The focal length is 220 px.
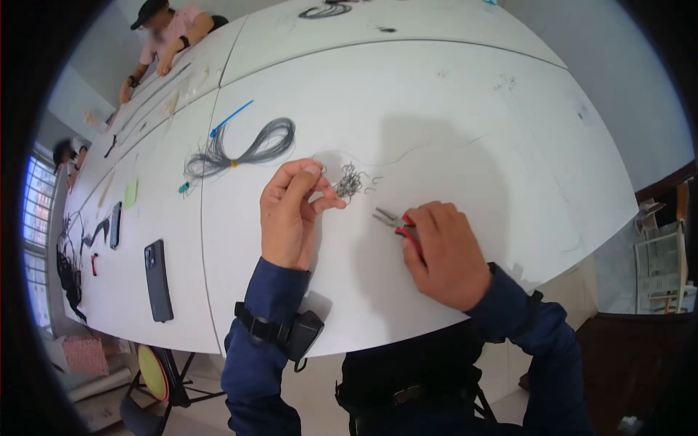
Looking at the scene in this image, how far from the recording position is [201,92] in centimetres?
38.4

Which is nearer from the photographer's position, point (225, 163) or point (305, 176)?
point (305, 176)

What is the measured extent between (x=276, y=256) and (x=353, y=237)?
113mm

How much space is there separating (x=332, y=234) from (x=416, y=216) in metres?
0.115

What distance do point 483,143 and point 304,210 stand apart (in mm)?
319

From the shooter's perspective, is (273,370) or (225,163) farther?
(225,163)

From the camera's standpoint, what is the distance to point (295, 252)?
225mm

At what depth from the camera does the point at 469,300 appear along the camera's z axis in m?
0.219

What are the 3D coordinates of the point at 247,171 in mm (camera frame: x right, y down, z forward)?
(-192, -97, 324)

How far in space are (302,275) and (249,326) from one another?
9.1 centimetres

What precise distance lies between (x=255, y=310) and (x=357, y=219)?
0.574ft

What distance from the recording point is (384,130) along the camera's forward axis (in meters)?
0.333

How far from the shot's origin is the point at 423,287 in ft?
0.802

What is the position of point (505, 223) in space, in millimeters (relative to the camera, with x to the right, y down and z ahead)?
(222, -10, 299)

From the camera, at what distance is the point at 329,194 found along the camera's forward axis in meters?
0.243

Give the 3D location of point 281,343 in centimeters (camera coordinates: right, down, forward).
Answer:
(-10.0, 13.9, 23.4)

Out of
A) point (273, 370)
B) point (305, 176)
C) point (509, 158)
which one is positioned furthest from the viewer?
point (509, 158)

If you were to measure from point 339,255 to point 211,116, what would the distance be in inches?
16.94

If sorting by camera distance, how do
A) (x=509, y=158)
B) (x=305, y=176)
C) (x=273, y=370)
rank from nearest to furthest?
(x=305, y=176) < (x=273, y=370) < (x=509, y=158)

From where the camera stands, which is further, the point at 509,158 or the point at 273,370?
the point at 509,158

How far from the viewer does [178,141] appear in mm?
363

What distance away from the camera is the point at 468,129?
1.119 feet

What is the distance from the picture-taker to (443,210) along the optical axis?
0.249 m
